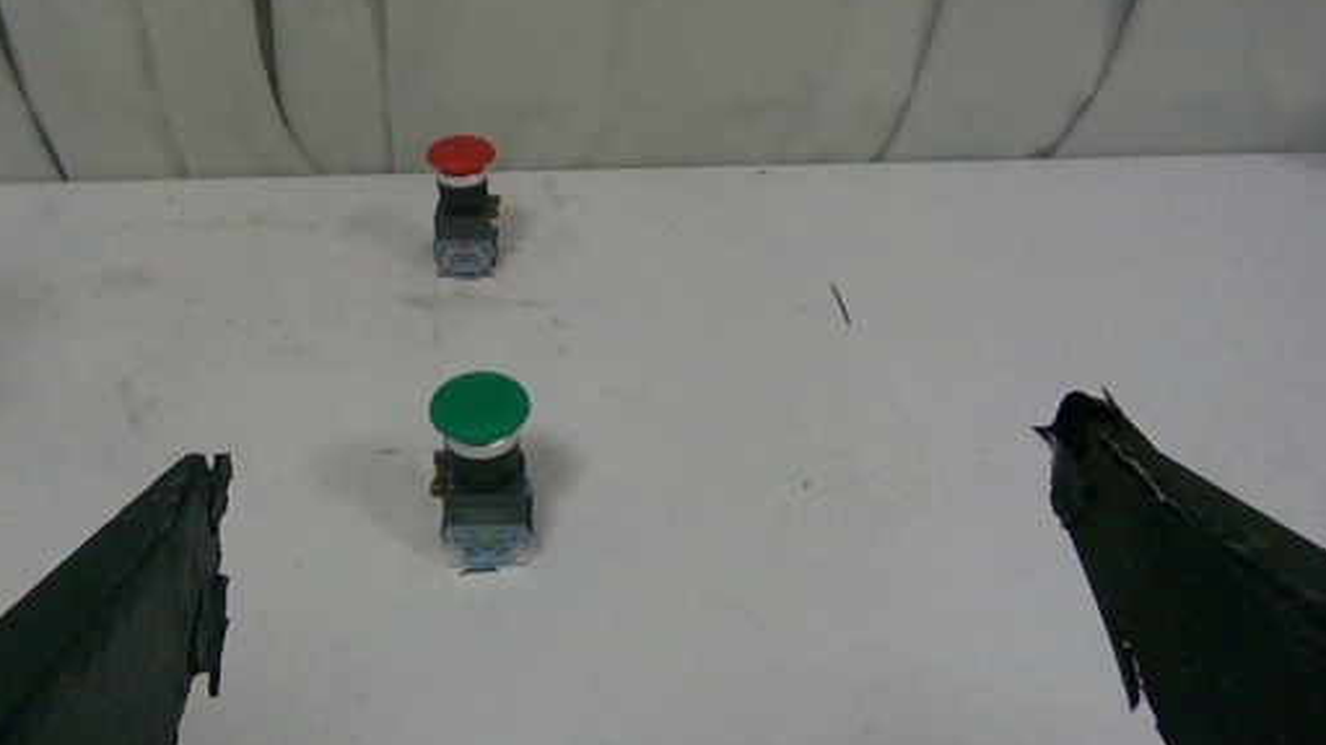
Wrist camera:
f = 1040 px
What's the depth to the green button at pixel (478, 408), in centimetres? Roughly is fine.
38 centimetres
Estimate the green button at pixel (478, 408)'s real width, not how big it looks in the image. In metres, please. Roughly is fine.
0.04 metres
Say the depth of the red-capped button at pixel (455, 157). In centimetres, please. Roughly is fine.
57 centimetres
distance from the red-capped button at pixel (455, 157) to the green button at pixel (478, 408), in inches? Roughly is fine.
8 inches
